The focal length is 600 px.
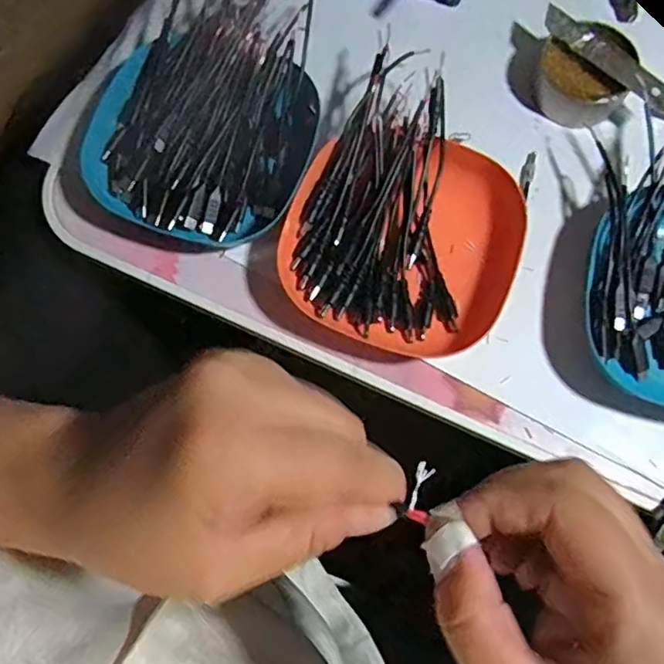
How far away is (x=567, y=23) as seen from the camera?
0.400 metres

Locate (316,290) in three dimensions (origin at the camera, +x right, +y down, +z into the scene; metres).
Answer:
(-0.009, -0.025, 0.367)

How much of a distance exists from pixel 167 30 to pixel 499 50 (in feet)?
0.755

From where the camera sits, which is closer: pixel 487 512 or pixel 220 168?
pixel 487 512

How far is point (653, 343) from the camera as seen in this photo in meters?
0.370

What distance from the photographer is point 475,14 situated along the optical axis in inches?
17.19

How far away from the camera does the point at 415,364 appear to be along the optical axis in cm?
37.5

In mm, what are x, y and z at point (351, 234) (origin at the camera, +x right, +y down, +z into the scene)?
(12, -61, 374)

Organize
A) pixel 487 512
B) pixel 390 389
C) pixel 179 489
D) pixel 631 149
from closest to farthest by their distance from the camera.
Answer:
pixel 179 489 < pixel 487 512 < pixel 390 389 < pixel 631 149

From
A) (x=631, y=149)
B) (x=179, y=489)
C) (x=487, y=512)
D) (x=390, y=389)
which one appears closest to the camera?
(x=179, y=489)

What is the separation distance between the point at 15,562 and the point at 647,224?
1.238 ft

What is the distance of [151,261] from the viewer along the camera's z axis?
39.0cm

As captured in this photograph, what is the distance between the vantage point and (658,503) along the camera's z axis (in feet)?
1.144

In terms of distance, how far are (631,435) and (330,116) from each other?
0.930ft

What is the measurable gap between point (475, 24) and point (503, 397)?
0.270 m

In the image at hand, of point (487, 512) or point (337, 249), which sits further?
point (337, 249)

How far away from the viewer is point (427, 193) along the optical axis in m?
0.378

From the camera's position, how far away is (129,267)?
392 millimetres

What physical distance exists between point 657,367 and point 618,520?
21.7cm

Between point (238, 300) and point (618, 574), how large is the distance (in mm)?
275

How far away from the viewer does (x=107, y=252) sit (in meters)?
0.391

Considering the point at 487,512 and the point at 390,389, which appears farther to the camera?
the point at 390,389

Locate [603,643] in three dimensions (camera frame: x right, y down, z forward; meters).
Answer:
(0.076, 0.087, 0.168)
